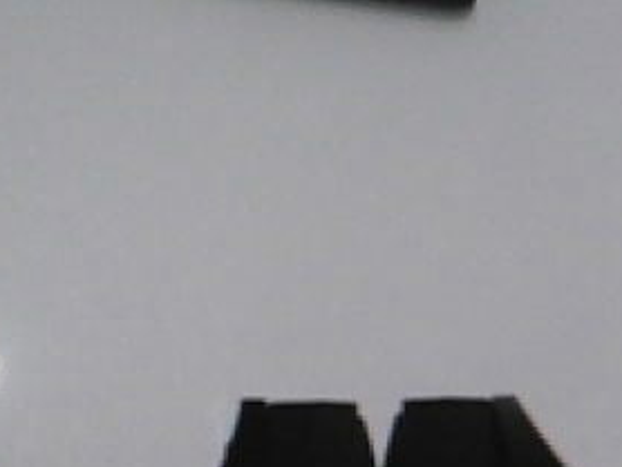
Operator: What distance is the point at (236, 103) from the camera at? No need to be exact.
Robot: Approx. 53 centimeters.
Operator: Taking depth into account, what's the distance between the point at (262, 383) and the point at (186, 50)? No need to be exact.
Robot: Approx. 19 centimeters.
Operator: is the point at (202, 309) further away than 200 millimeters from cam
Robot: Yep.
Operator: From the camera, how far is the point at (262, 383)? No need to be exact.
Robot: Approx. 43 centimeters.
